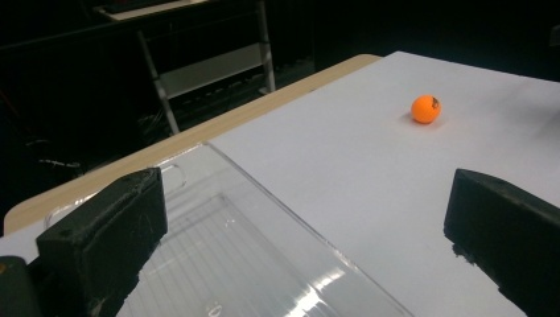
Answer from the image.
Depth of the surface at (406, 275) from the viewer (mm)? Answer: Maybe 253 mm.
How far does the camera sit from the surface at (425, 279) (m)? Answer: 0.249 m from the camera.
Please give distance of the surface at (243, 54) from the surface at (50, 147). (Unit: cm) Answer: The distance is about 116.0 cm.
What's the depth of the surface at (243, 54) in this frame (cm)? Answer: I'd say 184.6 cm.
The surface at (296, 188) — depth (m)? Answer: The surface at (296, 188) sits about 0.354 m away.
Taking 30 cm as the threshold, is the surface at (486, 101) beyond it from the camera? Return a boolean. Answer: True
